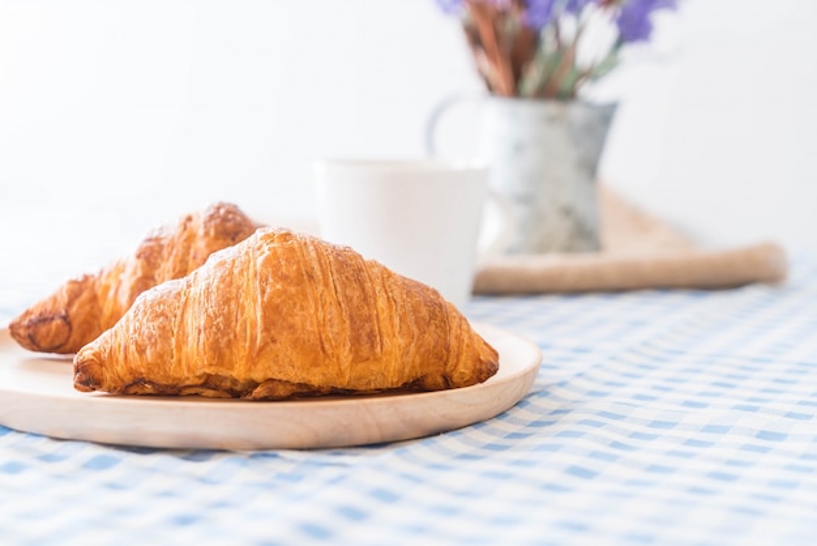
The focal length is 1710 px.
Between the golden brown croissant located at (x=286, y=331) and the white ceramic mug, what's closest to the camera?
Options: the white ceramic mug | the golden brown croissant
the golden brown croissant
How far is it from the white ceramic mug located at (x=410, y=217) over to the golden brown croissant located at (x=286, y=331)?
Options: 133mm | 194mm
194mm
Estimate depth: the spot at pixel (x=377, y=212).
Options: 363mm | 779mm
779mm
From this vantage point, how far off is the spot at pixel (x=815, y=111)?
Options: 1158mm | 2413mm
1158mm
